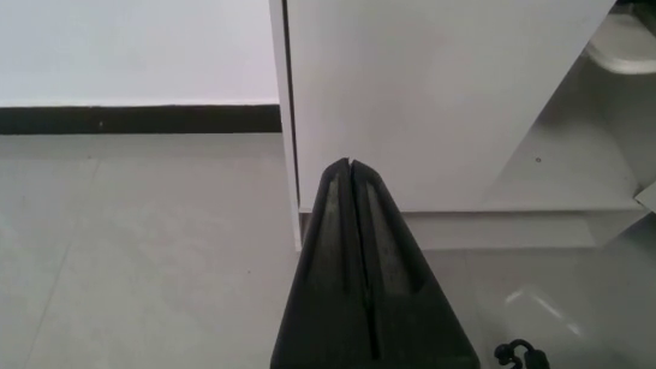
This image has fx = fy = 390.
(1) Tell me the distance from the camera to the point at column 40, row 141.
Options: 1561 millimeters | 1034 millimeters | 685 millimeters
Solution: 685 millimeters
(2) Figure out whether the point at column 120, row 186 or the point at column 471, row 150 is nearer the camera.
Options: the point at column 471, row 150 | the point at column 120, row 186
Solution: the point at column 471, row 150
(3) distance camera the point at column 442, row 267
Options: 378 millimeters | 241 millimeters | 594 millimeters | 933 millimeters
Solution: 594 millimeters
